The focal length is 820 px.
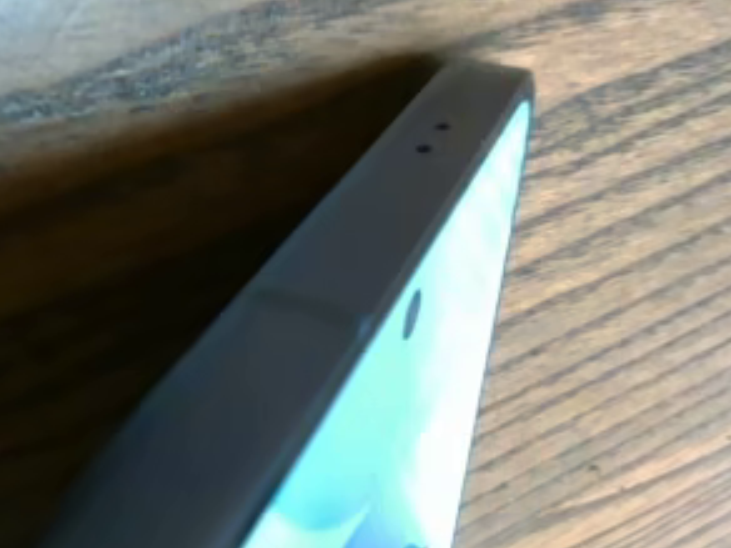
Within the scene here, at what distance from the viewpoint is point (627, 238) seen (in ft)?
0.372

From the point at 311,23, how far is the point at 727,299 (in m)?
0.099

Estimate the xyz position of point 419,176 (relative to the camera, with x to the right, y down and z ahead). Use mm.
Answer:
(4, -8, 71)

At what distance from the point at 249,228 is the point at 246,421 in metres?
0.023

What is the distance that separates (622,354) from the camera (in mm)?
130

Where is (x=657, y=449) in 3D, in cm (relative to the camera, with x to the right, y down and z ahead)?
(5.5, 3.3, 15.7)

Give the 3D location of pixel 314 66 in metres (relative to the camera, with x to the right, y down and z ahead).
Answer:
(-0.005, -0.018, 0.072)

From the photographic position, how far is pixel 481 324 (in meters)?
0.089

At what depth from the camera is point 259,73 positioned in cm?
6.9

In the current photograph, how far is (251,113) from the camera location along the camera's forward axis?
0.070 meters

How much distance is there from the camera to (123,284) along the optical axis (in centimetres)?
7.1

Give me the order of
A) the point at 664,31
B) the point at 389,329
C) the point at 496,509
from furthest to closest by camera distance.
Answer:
the point at 496,509 → the point at 664,31 → the point at 389,329

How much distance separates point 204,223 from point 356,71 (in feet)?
0.064

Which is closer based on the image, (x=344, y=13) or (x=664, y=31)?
(x=344, y=13)

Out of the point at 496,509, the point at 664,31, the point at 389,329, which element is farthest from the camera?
the point at 496,509

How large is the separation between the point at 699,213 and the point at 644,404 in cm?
3.8

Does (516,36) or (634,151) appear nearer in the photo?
(516,36)

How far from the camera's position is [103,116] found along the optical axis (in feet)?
0.206

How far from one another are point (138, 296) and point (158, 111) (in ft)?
0.056

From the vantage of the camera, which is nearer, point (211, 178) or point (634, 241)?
point (211, 178)

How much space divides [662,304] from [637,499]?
5.5cm

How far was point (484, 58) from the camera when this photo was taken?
0.083m

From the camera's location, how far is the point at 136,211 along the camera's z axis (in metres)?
0.068
